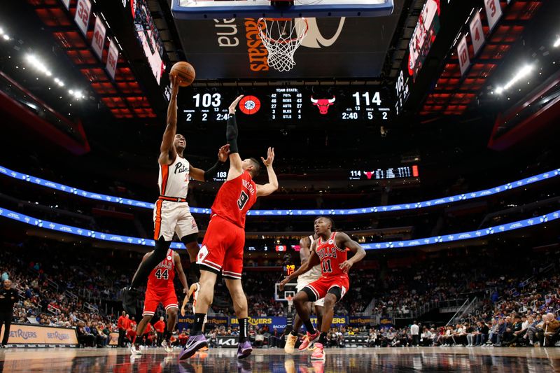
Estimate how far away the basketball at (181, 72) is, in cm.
484.8
